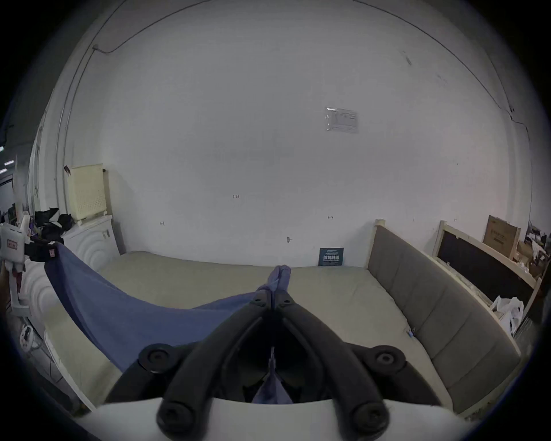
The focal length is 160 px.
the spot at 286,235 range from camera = 106.9 cm
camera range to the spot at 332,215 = 102.1 cm
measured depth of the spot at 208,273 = 96.9 cm
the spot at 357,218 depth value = 101.9 cm
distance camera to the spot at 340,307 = 67.6 cm
